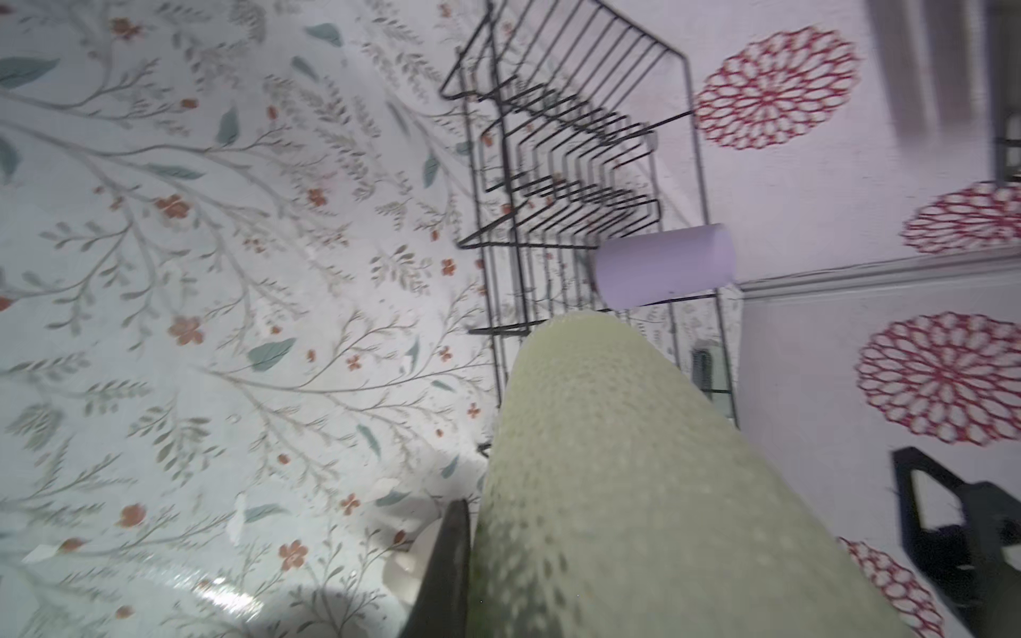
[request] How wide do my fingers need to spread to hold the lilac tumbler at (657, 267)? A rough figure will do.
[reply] about 7 cm
